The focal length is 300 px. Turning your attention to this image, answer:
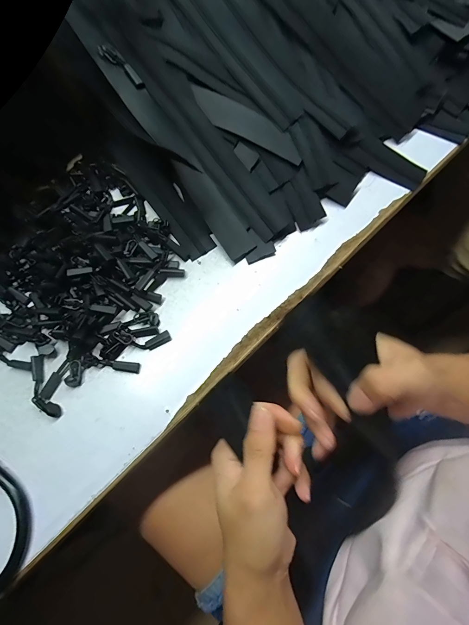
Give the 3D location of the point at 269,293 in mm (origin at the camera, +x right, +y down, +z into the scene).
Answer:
(33, -19, 289)

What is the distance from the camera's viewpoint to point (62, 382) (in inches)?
10.73

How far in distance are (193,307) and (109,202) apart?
15.4 cm

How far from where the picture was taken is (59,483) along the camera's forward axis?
251 mm

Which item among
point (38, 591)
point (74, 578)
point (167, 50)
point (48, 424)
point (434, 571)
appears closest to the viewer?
point (434, 571)

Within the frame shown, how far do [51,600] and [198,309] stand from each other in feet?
4.898

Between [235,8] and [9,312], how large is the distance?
37.9cm

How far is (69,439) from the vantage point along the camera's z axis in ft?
0.853

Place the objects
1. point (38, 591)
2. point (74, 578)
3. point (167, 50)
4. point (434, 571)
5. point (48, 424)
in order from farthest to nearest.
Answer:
point (74, 578), point (38, 591), point (167, 50), point (48, 424), point (434, 571)

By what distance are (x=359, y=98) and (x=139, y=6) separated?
242 mm

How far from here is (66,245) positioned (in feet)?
0.974

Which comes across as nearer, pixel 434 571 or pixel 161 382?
pixel 434 571

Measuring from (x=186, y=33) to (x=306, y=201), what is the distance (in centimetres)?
20.3

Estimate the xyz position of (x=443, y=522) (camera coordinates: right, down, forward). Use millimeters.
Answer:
(137, 137, 196)

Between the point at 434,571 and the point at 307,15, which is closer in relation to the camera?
the point at 434,571

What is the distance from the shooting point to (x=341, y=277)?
0.702 metres

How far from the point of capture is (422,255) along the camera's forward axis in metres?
0.605

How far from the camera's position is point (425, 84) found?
1.070 ft

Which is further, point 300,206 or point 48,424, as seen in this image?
point 300,206

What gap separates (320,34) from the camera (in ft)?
1.018

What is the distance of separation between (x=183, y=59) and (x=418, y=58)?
25.2 cm

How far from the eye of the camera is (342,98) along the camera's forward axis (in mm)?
318

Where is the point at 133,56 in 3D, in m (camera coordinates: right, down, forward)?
(-0.104, -0.263, 0.308)
